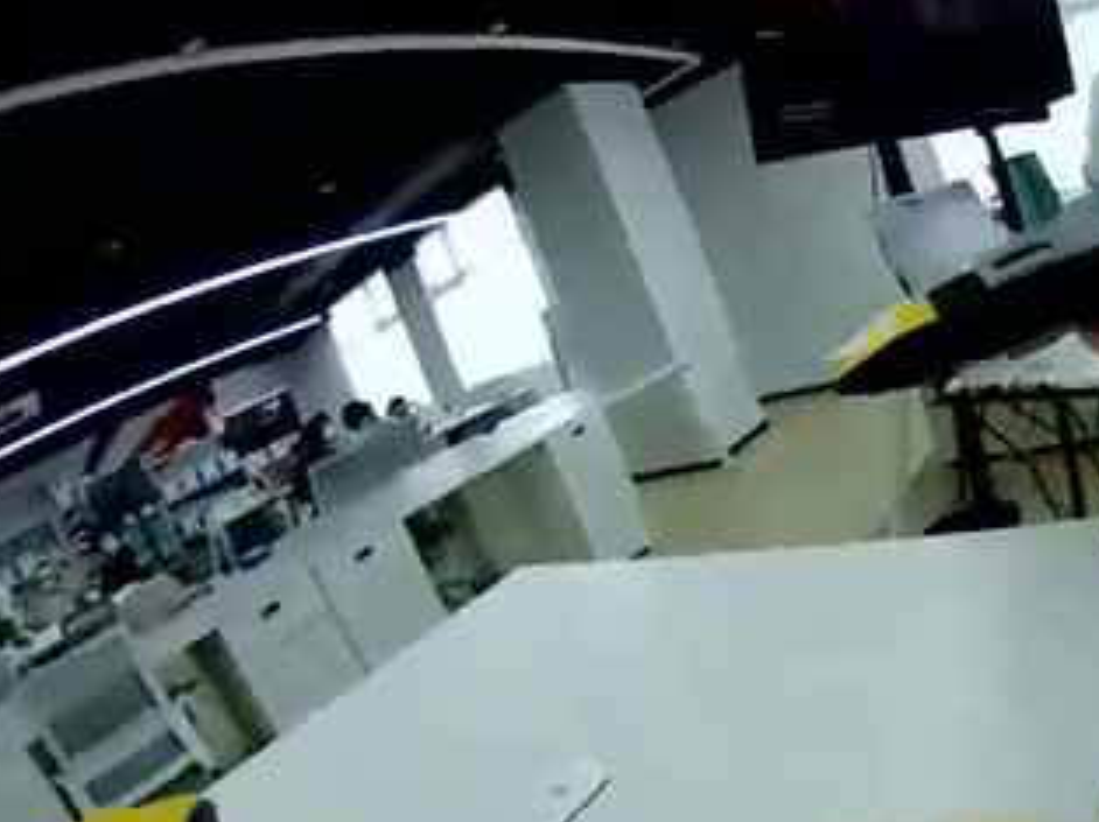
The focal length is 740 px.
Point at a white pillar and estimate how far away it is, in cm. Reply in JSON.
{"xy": [638, 323], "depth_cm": 442.0}
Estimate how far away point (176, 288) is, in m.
4.323
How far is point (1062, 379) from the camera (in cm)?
73.7
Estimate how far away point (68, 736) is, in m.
1.572
